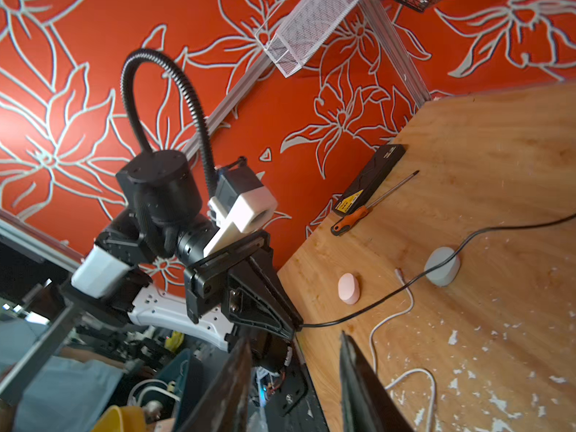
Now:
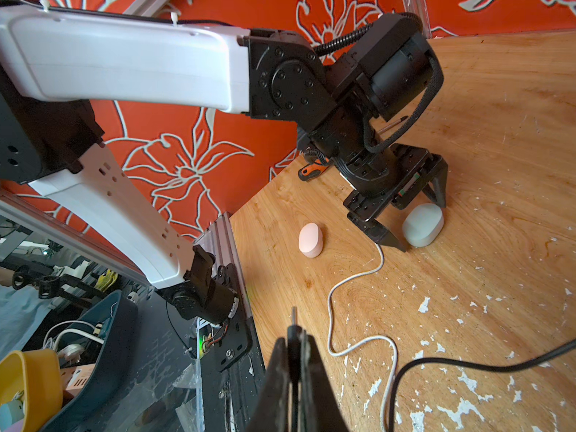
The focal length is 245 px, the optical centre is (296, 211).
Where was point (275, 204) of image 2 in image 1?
[314, 259]
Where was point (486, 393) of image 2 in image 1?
[515, 411]
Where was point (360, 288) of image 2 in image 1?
[396, 328]
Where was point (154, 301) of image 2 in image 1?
[216, 357]
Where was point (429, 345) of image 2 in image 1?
[461, 373]
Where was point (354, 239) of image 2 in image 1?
[386, 284]
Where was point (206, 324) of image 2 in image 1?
[266, 373]
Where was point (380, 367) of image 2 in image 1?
[422, 397]
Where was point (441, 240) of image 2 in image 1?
[460, 278]
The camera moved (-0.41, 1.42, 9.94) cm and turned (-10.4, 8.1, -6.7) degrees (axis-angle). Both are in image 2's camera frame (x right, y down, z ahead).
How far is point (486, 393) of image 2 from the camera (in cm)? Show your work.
In image 1: (515, 411)
Lens distortion: small, but non-square pixels can throw off triangulation
Depth ≈ 22.5 cm
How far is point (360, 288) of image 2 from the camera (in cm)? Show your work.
In image 1: (396, 328)
Lens distortion: small, but non-square pixels can throw off triangulation
Depth ≈ 35.3 cm
